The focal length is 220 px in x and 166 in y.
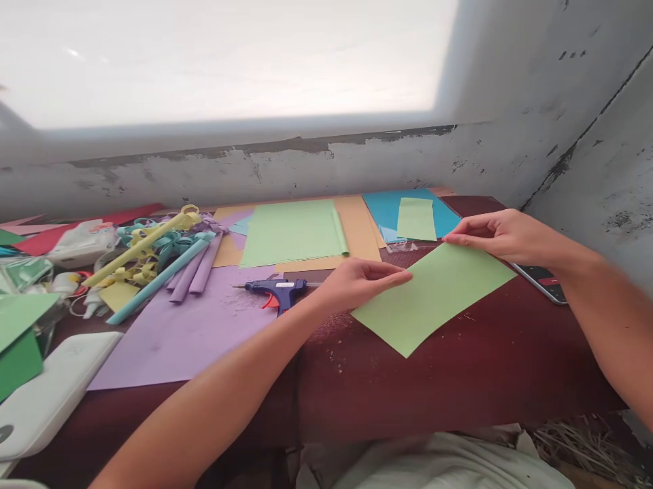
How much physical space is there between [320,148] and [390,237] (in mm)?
386

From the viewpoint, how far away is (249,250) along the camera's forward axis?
1.631 feet

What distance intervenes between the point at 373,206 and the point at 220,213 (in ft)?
1.425

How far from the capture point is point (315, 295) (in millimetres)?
262

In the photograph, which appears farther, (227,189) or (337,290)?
(227,189)

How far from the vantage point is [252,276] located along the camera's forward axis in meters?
0.435

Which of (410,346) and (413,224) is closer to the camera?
(410,346)

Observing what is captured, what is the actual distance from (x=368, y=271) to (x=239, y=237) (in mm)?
373

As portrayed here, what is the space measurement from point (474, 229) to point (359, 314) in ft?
0.712

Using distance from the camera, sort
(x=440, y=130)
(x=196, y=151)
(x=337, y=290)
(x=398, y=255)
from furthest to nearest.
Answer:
(x=196, y=151)
(x=440, y=130)
(x=398, y=255)
(x=337, y=290)

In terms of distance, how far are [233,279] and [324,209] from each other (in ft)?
1.039

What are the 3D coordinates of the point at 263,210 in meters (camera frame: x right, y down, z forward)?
(-0.174, -0.127, 0.641)

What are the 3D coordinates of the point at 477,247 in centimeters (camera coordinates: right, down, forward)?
(18.6, 0.5, 24.3)

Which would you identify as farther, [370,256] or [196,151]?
[196,151]

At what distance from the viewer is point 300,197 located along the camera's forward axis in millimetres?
736

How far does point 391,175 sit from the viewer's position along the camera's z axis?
66.6 centimetres

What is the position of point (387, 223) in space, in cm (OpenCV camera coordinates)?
(14.7, -6.6, 50.2)

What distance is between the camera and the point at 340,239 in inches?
18.80

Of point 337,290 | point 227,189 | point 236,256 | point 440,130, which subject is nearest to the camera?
point 337,290

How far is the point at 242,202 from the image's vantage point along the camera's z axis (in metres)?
0.753

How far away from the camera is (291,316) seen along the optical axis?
0.253 metres

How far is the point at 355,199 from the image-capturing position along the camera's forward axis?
2.051 ft

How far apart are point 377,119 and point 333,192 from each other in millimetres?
284
